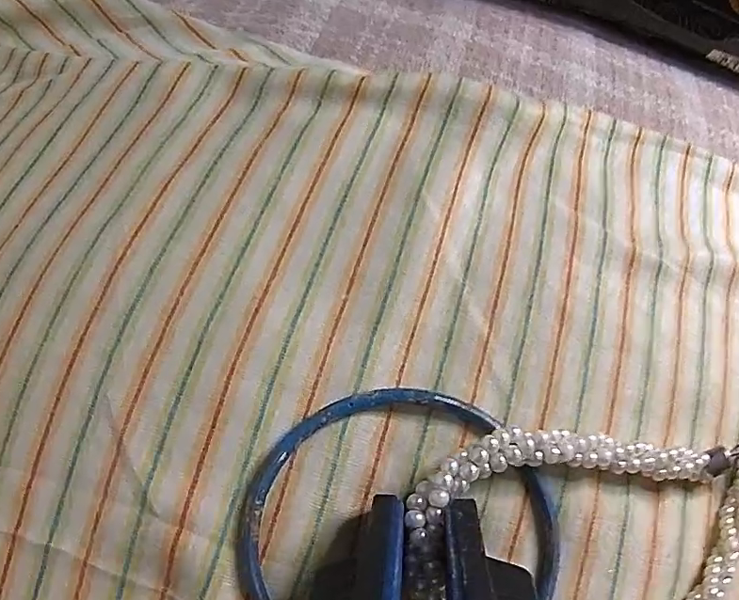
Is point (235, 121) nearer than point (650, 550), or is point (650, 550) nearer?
point (650, 550)

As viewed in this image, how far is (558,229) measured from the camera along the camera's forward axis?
0.155 metres

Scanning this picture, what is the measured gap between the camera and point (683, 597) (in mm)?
116

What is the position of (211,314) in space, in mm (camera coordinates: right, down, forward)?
(-37, 3, 132)

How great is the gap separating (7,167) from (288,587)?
0.137 m

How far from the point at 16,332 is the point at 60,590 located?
6.2cm

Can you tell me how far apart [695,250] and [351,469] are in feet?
0.405

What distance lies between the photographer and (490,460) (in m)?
0.124

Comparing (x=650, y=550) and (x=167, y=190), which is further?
(x=167, y=190)

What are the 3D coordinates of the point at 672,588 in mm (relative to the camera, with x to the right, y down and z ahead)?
(75, 70, 117)

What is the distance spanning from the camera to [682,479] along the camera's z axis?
0.130m

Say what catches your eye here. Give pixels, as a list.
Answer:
- pearl necklace (642, 451)

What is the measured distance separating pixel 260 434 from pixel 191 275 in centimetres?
4.2

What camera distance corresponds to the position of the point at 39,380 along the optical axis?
12.0 centimetres

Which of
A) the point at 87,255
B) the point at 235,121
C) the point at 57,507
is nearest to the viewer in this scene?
the point at 57,507

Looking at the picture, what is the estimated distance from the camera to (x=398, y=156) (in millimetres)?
158

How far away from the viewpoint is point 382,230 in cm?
14.7

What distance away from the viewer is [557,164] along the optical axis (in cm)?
16.6
